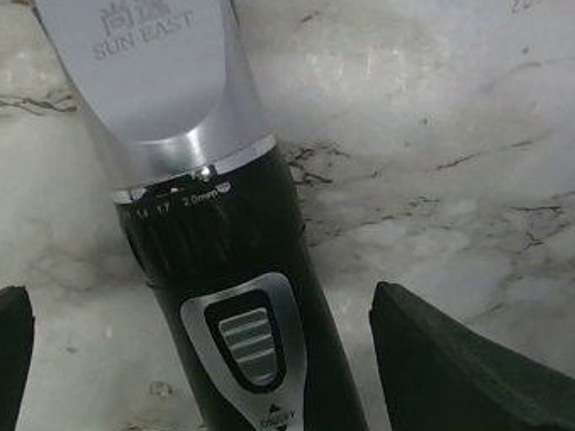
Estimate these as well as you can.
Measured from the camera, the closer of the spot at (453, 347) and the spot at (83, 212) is the spot at (453, 347).
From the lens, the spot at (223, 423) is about 15.3 centimeters away.
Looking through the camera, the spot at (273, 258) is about 14.1 centimeters away.
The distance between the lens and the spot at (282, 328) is 14.4 centimeters.
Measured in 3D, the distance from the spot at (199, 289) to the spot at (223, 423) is 3.5 centimeters.
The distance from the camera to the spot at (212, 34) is 13.4 centimeters.
